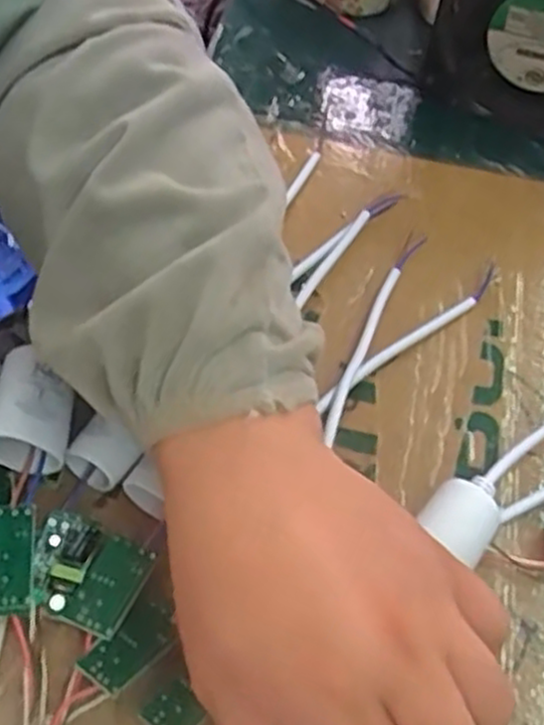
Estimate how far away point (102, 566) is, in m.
0.275
